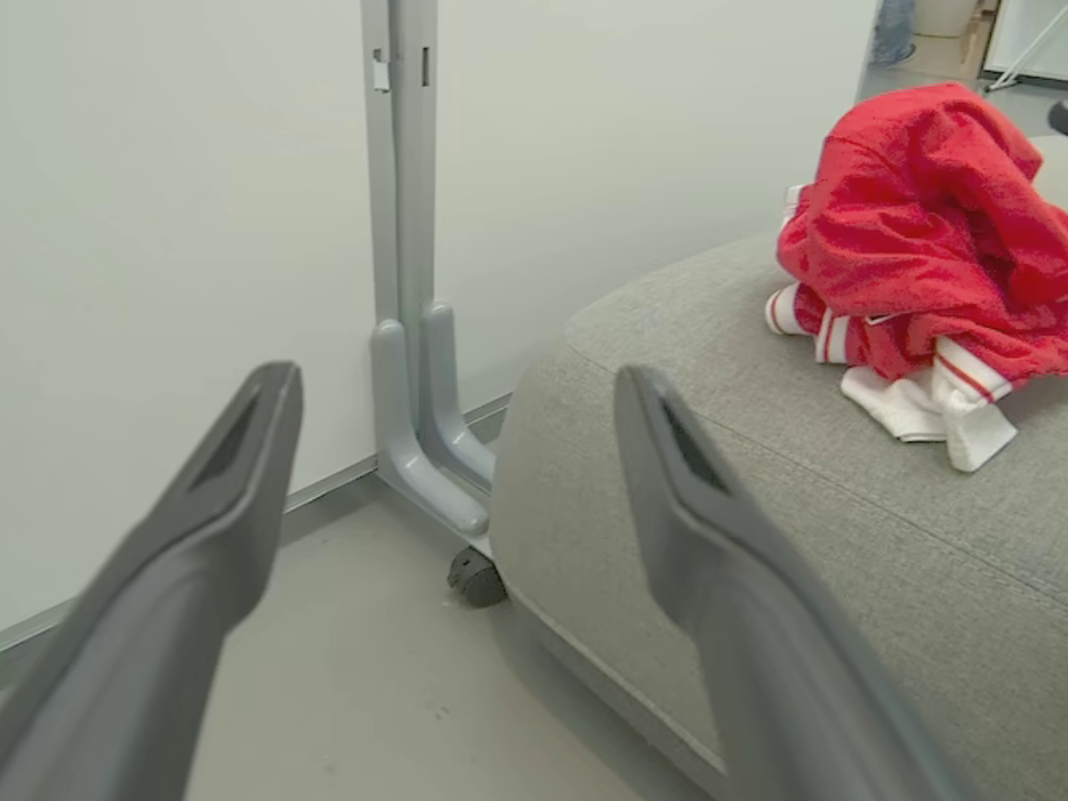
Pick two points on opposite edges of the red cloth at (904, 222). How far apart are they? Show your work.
Actual size ≈ 16.0 cm
Edges: (832, 131), (1027, 378)
Size in the image = √((1027 − 832)² + (378 − 131)²) = 315 px
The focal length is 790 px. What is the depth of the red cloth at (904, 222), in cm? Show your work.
Distance = focal length × actual size / size in the image = 790 × 16.0 / 315 = 40.1 cm
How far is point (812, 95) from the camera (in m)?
1.168
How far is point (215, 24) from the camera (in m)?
0.562
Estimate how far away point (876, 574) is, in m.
0.389
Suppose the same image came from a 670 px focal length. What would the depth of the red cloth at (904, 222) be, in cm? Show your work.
Distance = focal length × actual size / size in the image = 670 × 16.0 / 315 = 34.0 cm
